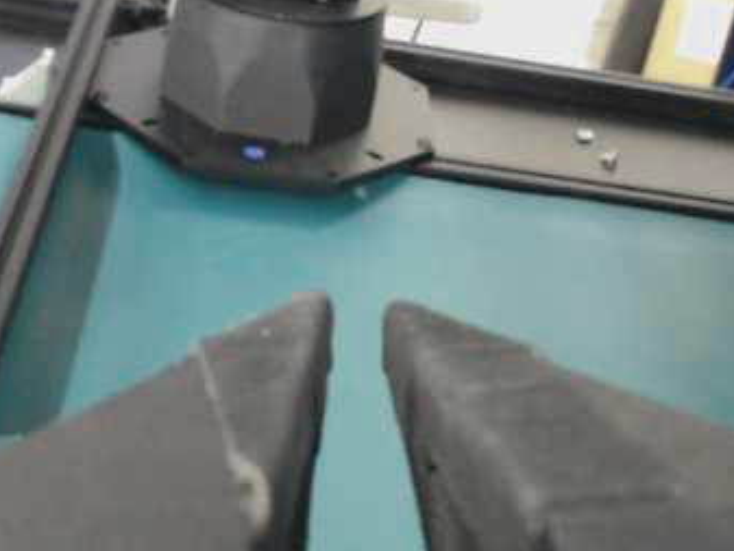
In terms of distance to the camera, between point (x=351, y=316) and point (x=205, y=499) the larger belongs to point (x=351, y=316).
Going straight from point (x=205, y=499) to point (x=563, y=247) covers 73 centimetres.
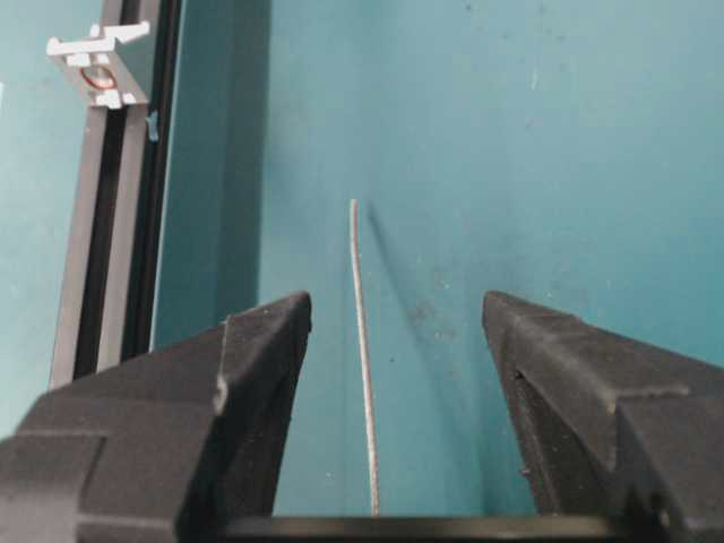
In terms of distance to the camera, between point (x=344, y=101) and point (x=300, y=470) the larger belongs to point (x=344, y=101).
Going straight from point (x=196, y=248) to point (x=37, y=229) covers 6 centimetres.
